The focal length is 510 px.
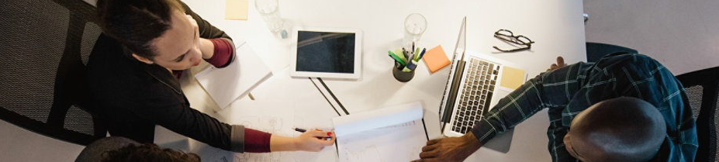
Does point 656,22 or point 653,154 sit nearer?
point 653,154

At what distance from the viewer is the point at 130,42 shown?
1.28 meters

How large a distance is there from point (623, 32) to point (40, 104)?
247 cm

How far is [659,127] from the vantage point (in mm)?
1133

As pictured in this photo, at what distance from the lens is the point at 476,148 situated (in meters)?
1.52

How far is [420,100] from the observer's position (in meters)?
1.61

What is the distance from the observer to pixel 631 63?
1.31 meters

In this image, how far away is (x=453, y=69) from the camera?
1568 millimetres

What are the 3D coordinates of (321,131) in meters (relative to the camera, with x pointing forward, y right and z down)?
(1.56, -0.11, 0.15)

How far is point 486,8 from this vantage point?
5.52 ft

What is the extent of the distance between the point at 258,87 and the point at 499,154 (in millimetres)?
775

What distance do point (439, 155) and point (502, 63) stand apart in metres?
0.37

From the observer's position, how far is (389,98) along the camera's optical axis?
1615 mm

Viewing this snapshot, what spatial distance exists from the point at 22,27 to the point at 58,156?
4.03 ft

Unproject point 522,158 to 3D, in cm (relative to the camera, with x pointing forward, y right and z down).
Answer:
(156, 50, 24)

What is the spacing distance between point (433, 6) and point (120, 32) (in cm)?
94

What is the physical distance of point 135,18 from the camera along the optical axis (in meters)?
1.24

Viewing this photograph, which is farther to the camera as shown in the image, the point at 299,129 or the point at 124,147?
the point at 299,129

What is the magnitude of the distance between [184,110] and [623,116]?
1.13m

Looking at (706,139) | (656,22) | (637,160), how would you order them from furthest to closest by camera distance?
1. (656,22)
2. (706,139)
3. (637,160)

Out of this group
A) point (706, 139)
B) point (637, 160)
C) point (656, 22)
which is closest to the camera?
point (637, 160)

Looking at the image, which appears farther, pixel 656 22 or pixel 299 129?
pixel 656 22

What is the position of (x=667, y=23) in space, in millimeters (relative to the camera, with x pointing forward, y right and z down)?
(2534, 1558, -290)
